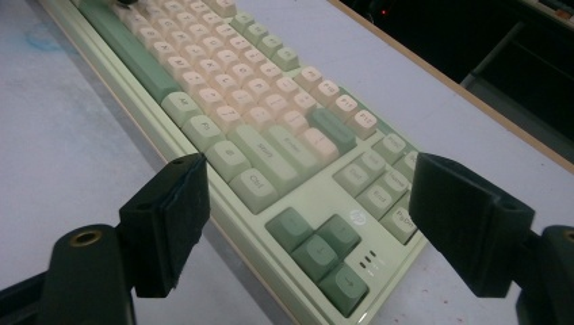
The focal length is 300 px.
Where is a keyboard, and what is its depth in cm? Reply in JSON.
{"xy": [222, 95], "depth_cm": 20.0}
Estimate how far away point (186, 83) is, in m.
0.192
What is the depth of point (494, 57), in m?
1.360
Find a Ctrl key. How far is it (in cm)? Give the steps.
Position in the image: (249, 184)
Edge pixels: (241, 174), (267, 205)
Apparent span = √((267 − 241)² + (205 − 174)²) = 40 px
Real span ≈ 2.2 cm
Depth = focal length × real span / apparent span = 300 × 2.2 / 40 = 16.5 cm
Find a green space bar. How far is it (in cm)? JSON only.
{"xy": [160, 84], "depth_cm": 18.3}
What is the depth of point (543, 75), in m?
1.270
